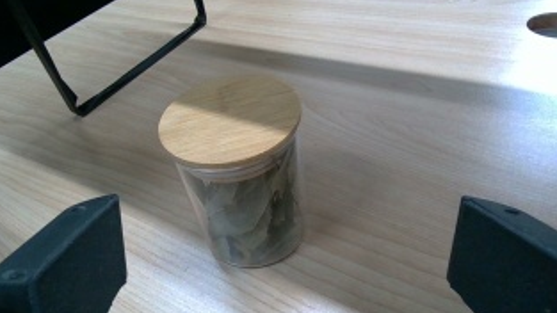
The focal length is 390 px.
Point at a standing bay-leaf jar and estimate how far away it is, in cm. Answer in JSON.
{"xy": [239, 187], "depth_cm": 17.5}
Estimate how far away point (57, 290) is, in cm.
6.8
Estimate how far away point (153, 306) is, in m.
0.214
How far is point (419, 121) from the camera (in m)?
0.282
